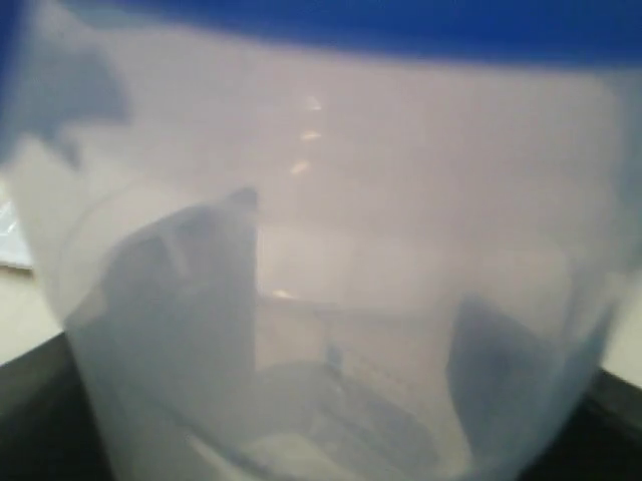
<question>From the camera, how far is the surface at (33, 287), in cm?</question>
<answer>About 25.6 cm.</answer>
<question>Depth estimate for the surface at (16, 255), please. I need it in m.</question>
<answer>About 0.268 m.</answer>
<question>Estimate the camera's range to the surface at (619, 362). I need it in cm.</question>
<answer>About 23.4 cm.</answer>
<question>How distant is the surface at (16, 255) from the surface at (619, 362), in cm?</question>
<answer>About 30.9 cm.</answer>
